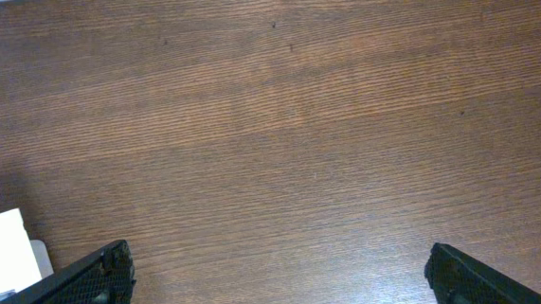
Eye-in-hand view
- Depth of the surface at 206,161 from the viewer? Roughly is fine. Say it as you would aloud.
- twenty-seven centimetres
- Can you tell how far the surface at 336,55 is from the camera? Roughly is fine. Say it as you would aloud.
- twenty-seven centimetres
- Between the surface at 336,55 and the surface at 206,161, how far is it? Roughly is fine. Say it as you would aloud.
- fifteen centimetres
